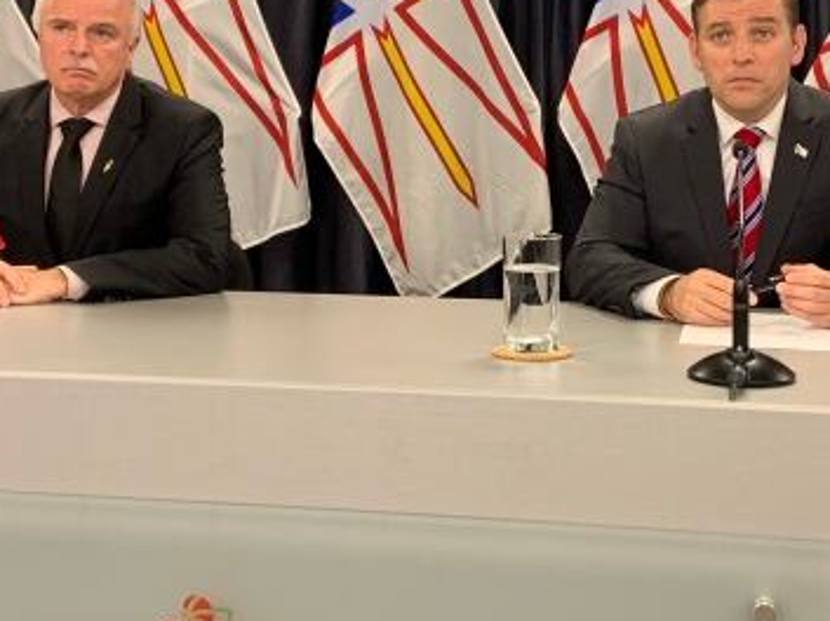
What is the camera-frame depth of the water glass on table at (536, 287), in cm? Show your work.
Edge pixels: (532, 233), (532, 358)
Actual size across the line of sight ≈ 15.3 cm
Apparent size = 358 - 233 = 125 px
Focal length ≈ 1380 px
Depth = focal length · actual size / apparent size = 1380 · 15.3 / 125 = 168.9 cm
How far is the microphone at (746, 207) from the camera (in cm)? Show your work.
Edge pixels: (739, 132), (775, 389)
Actual size across the line of sight ≈ 28.0 cm
Apparent size = √((775 - 739)² + (389 - 132)²) = 260 px
Depth = focal length · actual size / apparent size = 1380 · 28.0 / 260 = 148.6 cm
